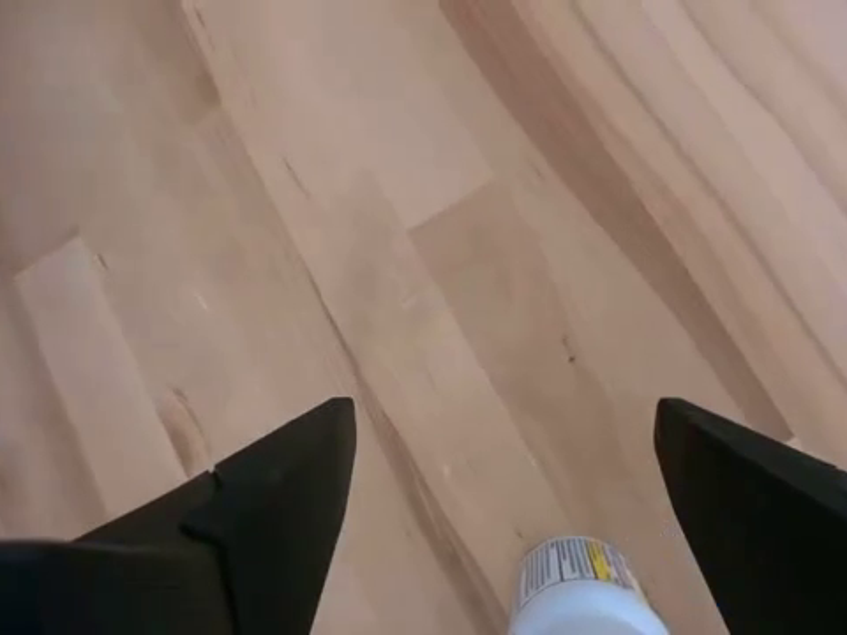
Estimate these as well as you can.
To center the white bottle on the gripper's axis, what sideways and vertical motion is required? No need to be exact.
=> Shift 1 inch to the right and 3 inches down.
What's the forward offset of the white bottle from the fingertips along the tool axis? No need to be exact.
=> Around 1 inch to go.
